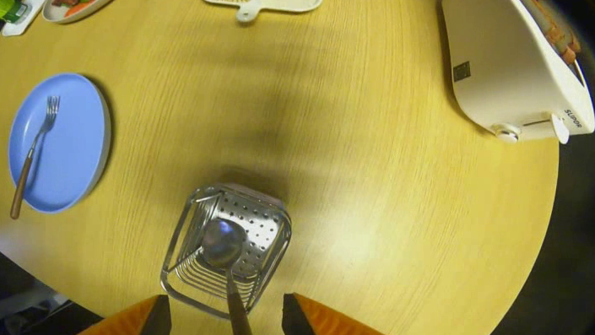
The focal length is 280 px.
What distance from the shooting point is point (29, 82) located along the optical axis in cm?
27.3

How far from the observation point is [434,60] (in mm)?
298

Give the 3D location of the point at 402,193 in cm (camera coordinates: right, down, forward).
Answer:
(11.4, 2.8, 28.1)

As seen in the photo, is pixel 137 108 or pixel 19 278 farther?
pixel 19 278

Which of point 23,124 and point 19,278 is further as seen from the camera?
point 19,278

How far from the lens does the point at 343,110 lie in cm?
28.5

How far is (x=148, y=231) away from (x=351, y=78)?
0.982 ft

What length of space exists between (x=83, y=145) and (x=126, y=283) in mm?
211

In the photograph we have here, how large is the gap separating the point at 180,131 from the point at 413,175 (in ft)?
0.842

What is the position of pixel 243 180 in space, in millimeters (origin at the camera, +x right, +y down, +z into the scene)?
(-54, 15, 276)

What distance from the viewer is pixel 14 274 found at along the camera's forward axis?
73.8 cm

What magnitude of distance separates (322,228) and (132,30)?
1.231 feet

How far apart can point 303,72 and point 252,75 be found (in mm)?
55

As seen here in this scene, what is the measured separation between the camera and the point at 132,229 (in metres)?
0.268

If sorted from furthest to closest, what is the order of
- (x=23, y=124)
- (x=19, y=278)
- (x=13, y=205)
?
(x=19, y=278) → (x=23, y=124) → (x=13, y=205)

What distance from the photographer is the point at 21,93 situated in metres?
0.272

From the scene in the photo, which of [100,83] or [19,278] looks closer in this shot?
[100,83]

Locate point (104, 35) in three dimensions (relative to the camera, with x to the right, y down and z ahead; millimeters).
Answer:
(-255, -232, 283)

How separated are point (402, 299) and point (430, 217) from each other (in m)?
0.112

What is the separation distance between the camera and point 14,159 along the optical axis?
0.785 feet

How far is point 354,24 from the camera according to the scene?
0.297 metres

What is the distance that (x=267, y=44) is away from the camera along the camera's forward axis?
0.288 meters

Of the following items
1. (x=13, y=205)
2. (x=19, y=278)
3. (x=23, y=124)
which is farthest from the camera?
(x=19, y=278)
